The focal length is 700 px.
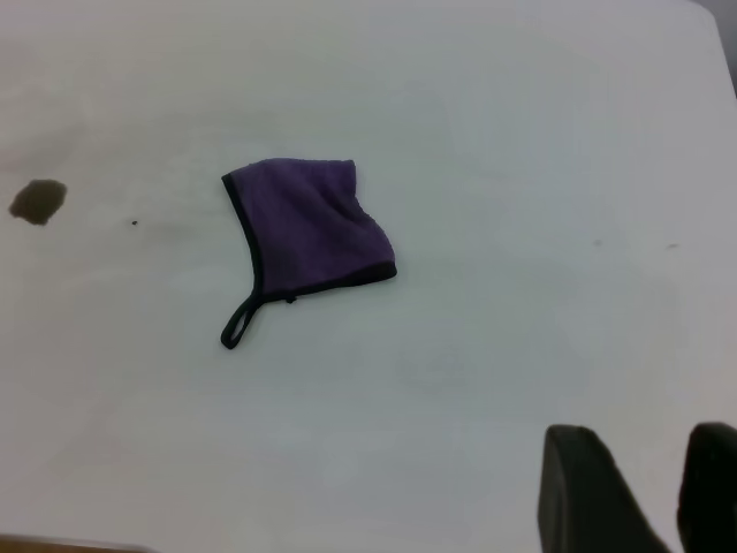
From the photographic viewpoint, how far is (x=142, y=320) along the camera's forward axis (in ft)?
1.712

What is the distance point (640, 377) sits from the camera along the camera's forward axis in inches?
19.97

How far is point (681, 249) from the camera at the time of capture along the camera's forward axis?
1.850ft

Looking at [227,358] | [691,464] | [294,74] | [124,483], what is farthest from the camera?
[294,74]

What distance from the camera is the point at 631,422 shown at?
0.490m

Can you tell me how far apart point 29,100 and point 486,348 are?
45.5cm

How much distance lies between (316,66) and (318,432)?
0.355 metres

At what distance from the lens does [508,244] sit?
56.3 centimetres

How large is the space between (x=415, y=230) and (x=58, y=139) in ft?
1.038

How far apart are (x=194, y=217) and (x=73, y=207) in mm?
97

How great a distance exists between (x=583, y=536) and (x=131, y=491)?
424 mm

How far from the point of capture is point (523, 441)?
48.1 centimetres

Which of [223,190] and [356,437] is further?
[223,190]

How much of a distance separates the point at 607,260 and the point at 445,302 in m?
0.136

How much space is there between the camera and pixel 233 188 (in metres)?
0.580

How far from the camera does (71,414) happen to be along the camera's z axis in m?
0.485

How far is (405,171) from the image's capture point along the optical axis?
0.600 meters

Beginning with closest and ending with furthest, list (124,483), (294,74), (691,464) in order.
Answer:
1. (691,464)
2. (124,483)
3. (294,74)

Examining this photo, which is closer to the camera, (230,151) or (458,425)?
(458,425)

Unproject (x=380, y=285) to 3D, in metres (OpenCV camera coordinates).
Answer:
(0.014, 0.002, 0.541)

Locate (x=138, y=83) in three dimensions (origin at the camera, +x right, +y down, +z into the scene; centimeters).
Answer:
(-20.3, -18.1, 64.3)

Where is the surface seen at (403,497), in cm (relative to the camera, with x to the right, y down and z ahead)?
(2.7, 14.1, 46.0)

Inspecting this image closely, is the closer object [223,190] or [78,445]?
[78,445]
